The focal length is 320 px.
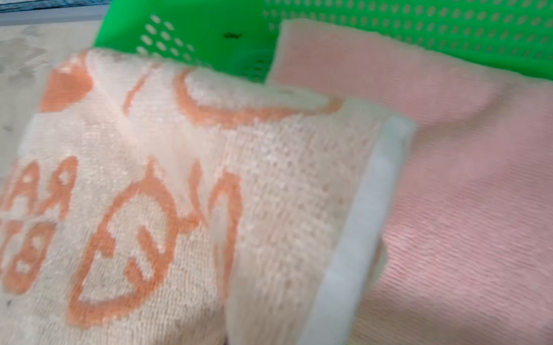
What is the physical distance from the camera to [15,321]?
0.133 metres

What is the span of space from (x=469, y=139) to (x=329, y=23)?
0.370 ft

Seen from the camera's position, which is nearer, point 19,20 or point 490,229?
point 490,229

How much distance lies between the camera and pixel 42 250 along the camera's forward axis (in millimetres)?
140

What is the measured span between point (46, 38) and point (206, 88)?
0.978ft

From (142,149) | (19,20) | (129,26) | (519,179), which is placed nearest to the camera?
(142,149)

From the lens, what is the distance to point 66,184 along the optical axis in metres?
0.145

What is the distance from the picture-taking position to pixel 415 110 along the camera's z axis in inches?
8.13

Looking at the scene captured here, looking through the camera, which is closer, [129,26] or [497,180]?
[129,26]

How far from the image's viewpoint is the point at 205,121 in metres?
0.098

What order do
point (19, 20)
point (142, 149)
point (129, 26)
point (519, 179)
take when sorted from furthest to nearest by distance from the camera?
point (19, 20)
point (519, 179)
point (129, 26)
point (142, 149)

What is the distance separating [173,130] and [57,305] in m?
0.083

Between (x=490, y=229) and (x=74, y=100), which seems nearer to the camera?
(x=74, y=100)

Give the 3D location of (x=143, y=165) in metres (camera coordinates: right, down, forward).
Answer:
(-0.059, -0.003, 0.139)

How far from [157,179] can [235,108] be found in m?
0.062

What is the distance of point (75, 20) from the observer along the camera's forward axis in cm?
29.5

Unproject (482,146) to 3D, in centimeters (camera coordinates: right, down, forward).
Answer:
(12.2, -1.6, 19.2)

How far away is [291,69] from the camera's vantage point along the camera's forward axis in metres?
0.214

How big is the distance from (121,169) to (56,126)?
0.044 meters

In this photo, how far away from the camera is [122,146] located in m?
0.142

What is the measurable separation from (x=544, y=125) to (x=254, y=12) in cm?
19.7

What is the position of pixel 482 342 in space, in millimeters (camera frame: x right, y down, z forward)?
(107, 82, 183)

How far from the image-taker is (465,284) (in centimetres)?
18.8
